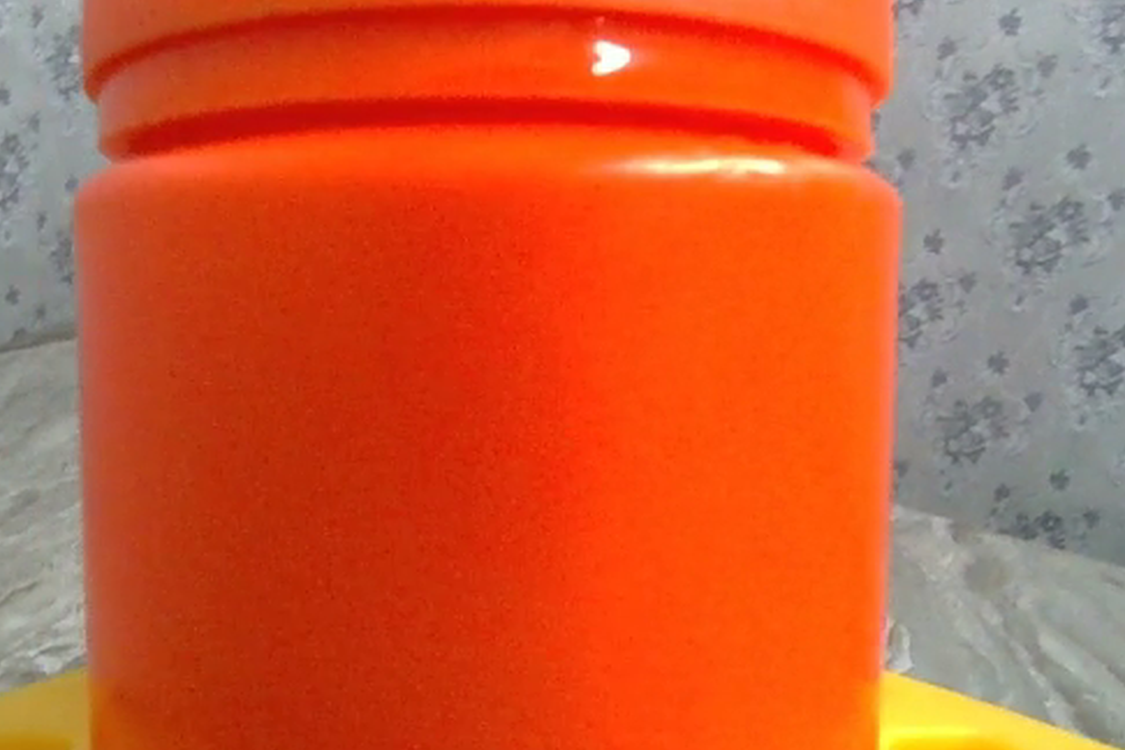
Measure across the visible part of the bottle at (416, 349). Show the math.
Real size: about 4.8 cm
Endpoints: (82, 349), (894, 349)
Size in the image = 894 - 82 = 812 px
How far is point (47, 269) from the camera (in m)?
0.620
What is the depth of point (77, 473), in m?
0.442
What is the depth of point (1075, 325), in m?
0.542
